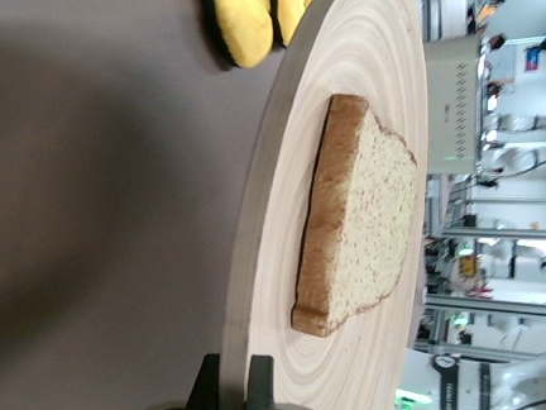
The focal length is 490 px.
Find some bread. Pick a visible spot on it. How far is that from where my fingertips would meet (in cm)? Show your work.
Where the fingertips would meet: pixel (236, 402), depth: about 16.4 cm
Bread: pixel (365, 180), depth: about 22.1 cm
Ahead = object depth - fingertip depth = 22.1 - 16.4 = 5.7 cm
Right of the fingertips: about 5.5 cm
Down from the fingertips: about -7.9 cm
Distance = sqrt(ahead^2 + right^2 + down^2) = sqrt(5.7^2 + 5.5^2 + (-7.9)^2) = 11.2 cm
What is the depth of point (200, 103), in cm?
34.5
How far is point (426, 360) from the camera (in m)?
1.06
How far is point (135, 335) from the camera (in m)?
0.29
